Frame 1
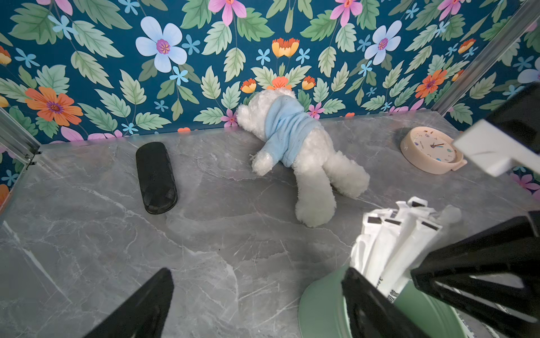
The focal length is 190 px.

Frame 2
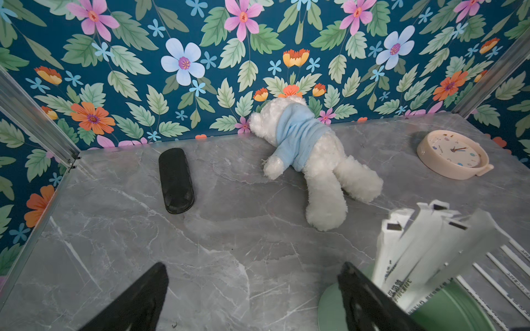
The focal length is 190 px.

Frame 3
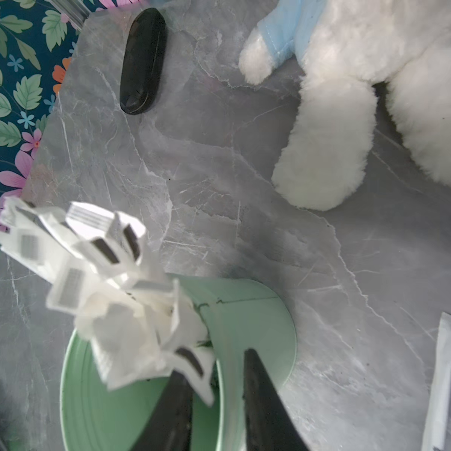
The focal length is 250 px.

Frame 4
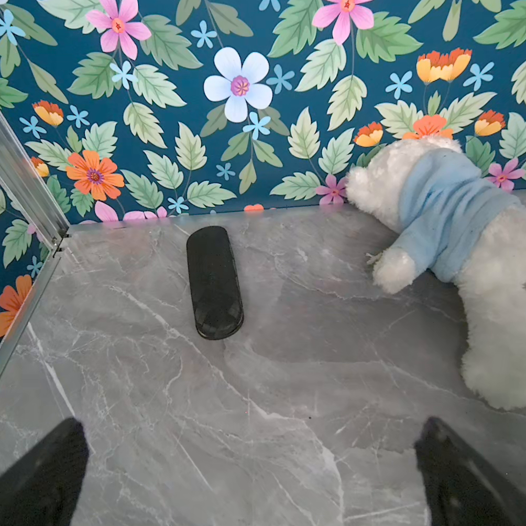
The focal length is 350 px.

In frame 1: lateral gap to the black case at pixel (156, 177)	20.2cm to the left
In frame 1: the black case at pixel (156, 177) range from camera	36.6cm
